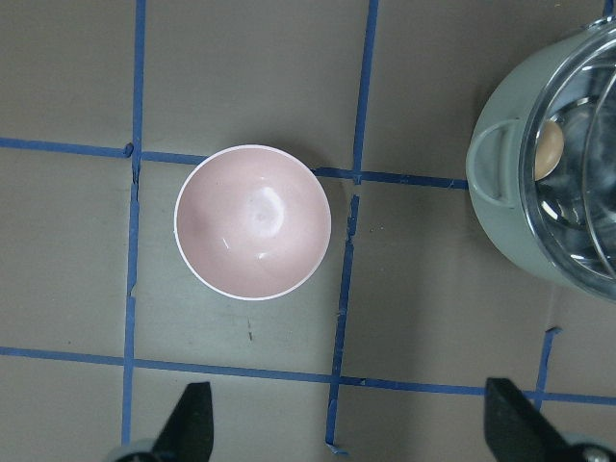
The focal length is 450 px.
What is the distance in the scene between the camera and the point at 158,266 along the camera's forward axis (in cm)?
49.7

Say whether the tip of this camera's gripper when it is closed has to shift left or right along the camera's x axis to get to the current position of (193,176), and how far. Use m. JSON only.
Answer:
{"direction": "left", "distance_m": 0.120}

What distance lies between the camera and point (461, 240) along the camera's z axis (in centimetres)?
49.2

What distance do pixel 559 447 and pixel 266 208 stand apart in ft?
1.29

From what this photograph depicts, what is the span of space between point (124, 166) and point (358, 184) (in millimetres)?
253

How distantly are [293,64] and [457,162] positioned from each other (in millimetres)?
203

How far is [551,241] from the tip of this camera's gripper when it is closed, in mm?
279

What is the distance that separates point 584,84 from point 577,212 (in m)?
0.12

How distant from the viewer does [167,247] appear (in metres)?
0.49

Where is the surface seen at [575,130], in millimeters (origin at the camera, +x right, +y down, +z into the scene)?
(256, -99, 431)

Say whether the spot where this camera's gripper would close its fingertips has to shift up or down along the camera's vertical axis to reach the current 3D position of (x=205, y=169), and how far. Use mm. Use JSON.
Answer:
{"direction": "up", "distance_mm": 116}

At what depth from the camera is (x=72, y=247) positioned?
0.49 m

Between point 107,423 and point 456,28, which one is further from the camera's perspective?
point 107,423

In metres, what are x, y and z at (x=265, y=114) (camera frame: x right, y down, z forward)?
(-0.048, -0.126, 0.473)

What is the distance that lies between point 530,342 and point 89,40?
582 millimetres

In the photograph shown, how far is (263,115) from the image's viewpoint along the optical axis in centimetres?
47.3

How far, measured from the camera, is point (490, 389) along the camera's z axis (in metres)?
0.14

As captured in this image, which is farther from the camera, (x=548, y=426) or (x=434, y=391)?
(x=434, y=391)

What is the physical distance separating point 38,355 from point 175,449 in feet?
1.63

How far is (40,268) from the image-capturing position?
1.629 ft

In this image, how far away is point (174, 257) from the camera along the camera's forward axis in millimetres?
496

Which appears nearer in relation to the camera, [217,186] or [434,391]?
[217,186]

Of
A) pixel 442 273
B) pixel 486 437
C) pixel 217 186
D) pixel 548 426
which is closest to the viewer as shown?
pixel 548 426

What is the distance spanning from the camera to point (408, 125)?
0.47 meters

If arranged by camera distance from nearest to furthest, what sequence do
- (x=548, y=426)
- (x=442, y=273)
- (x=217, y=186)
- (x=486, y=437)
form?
1. (x=548, y=426)
2. (x=486, y=437)
3. (x=217, y=186)
4. (x=442, y=273)

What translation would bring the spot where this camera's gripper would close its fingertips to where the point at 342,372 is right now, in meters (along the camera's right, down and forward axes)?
(0.024, 0.103, 0.355)

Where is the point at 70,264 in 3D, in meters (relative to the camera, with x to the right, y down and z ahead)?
(-0.267, 0.035, 0.496)
